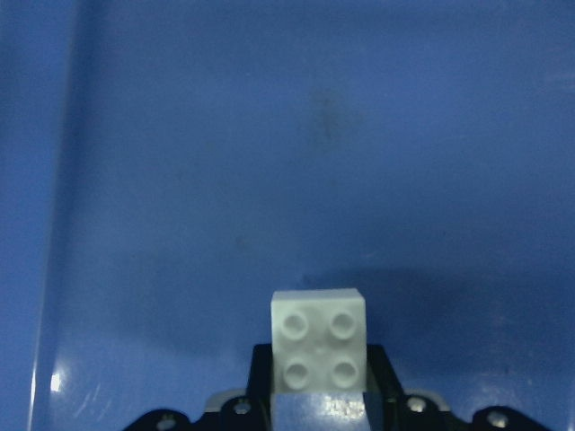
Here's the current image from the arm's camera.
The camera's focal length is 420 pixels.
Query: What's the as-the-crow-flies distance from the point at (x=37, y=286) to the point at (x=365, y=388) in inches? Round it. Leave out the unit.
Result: 5
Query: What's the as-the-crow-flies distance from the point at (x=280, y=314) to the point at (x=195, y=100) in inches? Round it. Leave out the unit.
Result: 4
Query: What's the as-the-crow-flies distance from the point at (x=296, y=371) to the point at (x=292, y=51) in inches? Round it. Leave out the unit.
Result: 5
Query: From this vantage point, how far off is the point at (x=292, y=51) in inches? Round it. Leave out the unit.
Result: 7
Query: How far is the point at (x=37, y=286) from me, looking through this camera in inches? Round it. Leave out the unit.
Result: 7
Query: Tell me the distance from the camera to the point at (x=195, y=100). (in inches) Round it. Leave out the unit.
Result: 7
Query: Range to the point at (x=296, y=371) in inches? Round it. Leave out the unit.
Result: 5
